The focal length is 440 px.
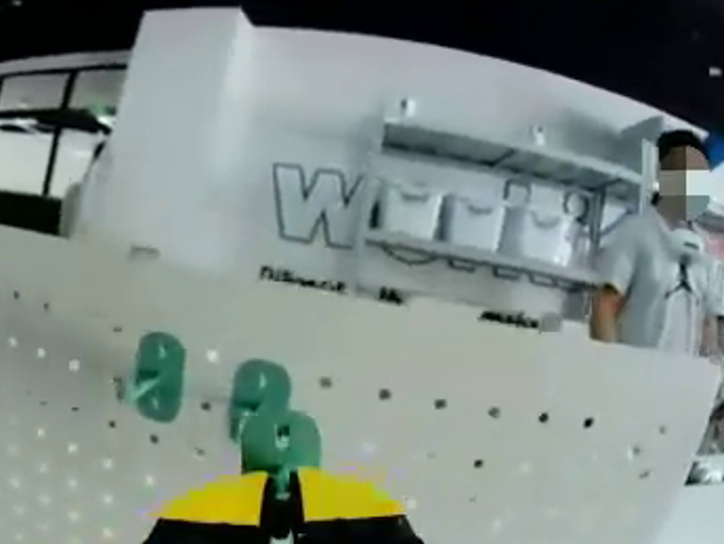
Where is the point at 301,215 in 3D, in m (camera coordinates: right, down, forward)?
(-0.365, -0.343, 2.664)

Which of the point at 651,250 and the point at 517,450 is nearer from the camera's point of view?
the point at 517,450

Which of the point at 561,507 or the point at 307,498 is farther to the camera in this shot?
the point at 561,507

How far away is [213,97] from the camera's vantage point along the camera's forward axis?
241.2cm

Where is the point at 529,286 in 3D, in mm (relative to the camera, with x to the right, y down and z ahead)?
(1062, 94, 2664)

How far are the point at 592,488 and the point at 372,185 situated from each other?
192.6 centimetres

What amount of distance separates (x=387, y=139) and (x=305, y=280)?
966 mm

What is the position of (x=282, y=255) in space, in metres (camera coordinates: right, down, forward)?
(-0.482, -0.102, 2.671)

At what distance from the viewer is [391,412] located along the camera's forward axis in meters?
0.189

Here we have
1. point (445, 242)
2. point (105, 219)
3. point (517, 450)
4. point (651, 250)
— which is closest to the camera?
point (517, 450)

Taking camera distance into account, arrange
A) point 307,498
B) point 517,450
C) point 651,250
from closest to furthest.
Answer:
point 307,498 < point 517,450 < point 651,250

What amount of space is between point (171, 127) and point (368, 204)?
135.3 cm

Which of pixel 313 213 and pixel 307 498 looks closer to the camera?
pixel 307 498

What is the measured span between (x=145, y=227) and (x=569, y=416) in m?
2.649

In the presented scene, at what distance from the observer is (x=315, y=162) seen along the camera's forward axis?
265.3cm

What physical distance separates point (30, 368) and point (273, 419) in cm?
16.9

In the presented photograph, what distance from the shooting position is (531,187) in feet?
8.570

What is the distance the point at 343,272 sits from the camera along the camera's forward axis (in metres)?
2.663

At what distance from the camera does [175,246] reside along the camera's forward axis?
2440mm

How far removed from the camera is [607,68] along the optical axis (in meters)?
2.363

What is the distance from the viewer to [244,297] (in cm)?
18.9

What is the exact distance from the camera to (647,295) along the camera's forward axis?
118.5 cm

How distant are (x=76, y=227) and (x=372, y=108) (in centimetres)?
194.3
